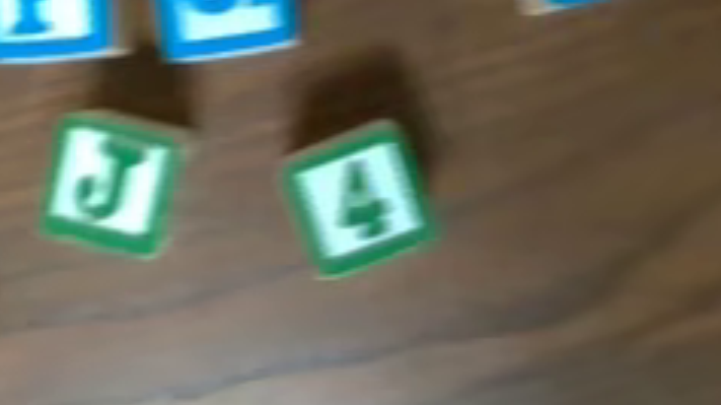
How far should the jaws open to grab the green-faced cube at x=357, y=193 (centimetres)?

Around 3.2 cm across.

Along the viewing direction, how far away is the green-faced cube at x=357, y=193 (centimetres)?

That's 23.7 cm.

